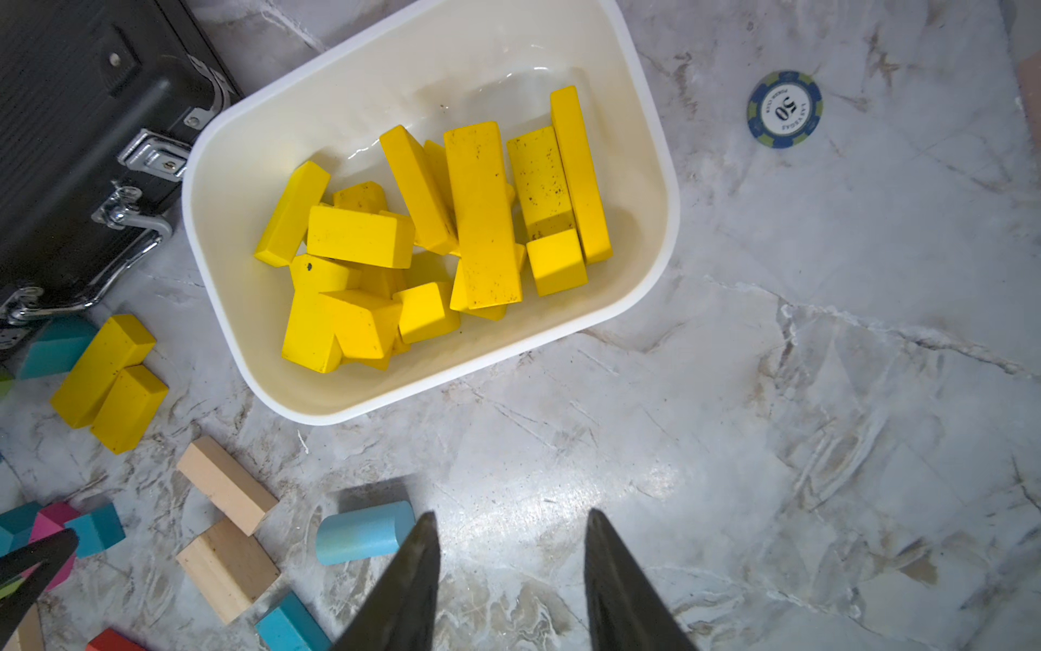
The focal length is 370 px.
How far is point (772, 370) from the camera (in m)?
0.230
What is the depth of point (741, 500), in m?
0.239
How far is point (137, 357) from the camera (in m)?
0.277
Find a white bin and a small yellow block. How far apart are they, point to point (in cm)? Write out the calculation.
White bin: pixel (453, 64), depth ~ 20.7 cm
Small yellow block: pixel (309, 182), depth ~ 22.3 cm
Offset in the image plane ~ 10.7 cm
Depth offset = 22.3 - 20.7 = 1.6 cm
Distance = sqrt(offset in the image plane**2 + depth offset**2) = sqrt(10.7**2 + 1.6**2) = 10.8 cm
